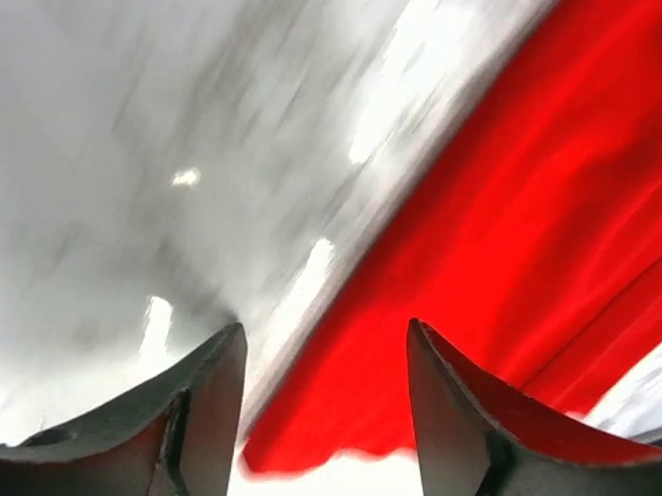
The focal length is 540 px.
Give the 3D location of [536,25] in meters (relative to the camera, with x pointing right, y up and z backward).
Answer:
(0.046, 0.050, -0.121)

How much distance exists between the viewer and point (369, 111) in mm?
119

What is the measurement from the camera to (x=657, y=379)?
374mm

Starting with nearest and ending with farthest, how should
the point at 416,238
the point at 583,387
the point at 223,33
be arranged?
the point at 223,33, the point at 416,238, the point at 583,387

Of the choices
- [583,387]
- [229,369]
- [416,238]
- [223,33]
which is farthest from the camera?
[583,387]

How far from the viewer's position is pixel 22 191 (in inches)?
3.90

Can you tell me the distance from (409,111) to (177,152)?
5.2 cm

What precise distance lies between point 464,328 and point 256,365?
0.249 feet

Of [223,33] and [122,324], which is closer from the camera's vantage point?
[223,33]

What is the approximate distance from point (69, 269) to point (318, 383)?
0.090 m

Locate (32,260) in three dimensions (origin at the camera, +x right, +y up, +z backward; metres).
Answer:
(-0.062, -0.003, -0.110)

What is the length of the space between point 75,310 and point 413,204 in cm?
8.7

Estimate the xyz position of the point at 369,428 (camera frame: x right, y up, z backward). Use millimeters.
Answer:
(16, -74, -218)

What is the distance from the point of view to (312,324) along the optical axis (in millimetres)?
164

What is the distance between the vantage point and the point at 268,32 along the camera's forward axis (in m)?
0.098

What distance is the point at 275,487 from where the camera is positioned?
0.781 feet

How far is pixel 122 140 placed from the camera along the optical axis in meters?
0.100

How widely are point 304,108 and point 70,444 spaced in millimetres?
75

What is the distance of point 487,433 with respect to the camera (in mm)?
75

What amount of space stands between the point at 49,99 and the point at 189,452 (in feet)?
0.212

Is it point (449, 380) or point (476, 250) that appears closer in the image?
point (449, 380)

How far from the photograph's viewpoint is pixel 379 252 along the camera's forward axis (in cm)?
15.0

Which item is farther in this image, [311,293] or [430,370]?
[311,293]
